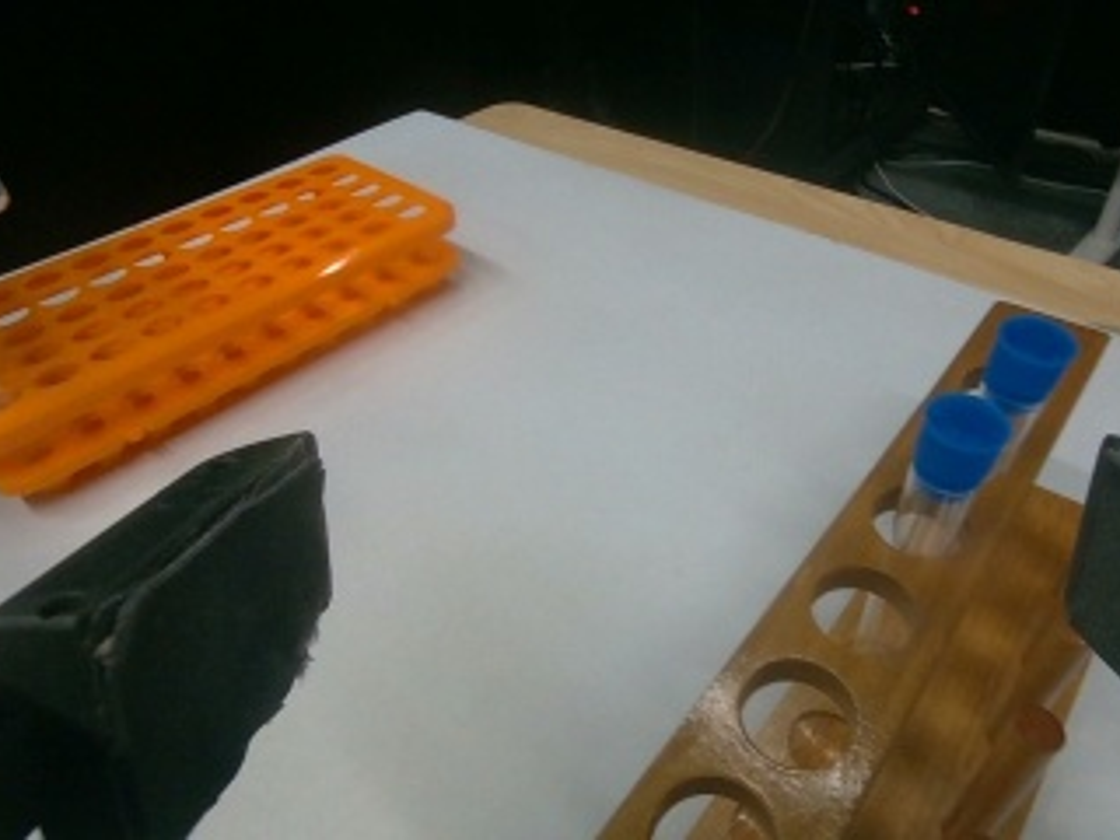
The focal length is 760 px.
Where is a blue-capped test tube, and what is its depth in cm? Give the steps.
Position in the image: (967, 428)
Endpoints: (913, 460), (973, 488)
Apparent size = sqrt((973 - 913)^2 + (488 - 460)^2) = 66 px
Real size: about 1.3 cm
Distance = focal length * real size / apparent size = 760 * 1.3 / 66 = 15.0 cm
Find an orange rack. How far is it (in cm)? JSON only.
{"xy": [138, 327], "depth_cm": 33.6}
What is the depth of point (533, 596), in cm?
27.5
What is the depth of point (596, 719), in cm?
23.9
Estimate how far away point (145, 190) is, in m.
1.028
